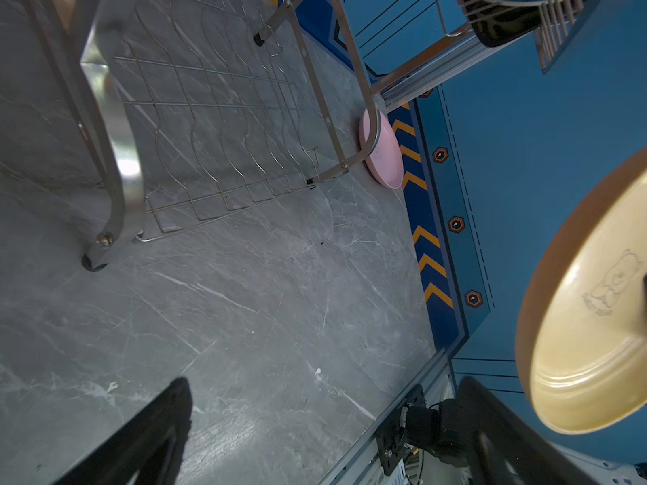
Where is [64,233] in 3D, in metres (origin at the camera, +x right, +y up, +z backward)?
(-0.207, 0.007, -0.219)

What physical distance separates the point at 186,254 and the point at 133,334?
0.268 feet

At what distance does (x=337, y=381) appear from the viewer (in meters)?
0.425

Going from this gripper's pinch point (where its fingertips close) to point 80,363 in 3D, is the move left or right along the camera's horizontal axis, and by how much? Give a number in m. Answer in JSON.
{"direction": "left", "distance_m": 0.187}

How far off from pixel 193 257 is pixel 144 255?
1.77 inches

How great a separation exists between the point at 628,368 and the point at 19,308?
0.467 m

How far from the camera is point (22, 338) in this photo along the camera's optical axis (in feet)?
0.631

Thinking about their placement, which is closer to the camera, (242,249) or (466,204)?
(242,249)

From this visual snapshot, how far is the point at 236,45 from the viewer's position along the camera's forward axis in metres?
0.397

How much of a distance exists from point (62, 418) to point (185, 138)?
0.844 feet

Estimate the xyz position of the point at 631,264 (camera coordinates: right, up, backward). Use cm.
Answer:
(21.1, -1.4, -18.5)

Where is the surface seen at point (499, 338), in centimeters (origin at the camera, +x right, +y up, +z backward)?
(46.1, -23.4, -71.1)

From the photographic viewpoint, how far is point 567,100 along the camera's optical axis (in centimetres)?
61.8

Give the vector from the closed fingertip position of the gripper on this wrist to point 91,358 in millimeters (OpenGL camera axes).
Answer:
(-183, -36, -122)

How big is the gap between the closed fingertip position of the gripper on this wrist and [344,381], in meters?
0.379

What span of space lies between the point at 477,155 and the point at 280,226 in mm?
620

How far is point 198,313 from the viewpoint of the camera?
28.5cm

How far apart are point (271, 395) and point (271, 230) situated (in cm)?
19.4

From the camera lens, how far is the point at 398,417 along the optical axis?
52.0 cm

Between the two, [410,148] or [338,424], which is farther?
[410,148]

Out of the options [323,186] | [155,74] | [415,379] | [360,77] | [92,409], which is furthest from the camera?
[415,379]

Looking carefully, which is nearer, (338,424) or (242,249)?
(242,249)

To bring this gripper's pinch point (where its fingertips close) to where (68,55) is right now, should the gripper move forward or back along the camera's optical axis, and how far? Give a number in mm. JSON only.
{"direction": "forward", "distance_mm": 23}

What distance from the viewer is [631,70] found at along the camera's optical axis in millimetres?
556

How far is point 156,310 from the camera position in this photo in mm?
257

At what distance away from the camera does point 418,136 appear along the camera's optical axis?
827mm

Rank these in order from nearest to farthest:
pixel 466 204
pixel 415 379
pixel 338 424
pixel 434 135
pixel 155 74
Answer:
1. pixel 155 74
2. pixel 338 424
3. pixel 415 379
4. pixel 466 204
5. pixel 434 135
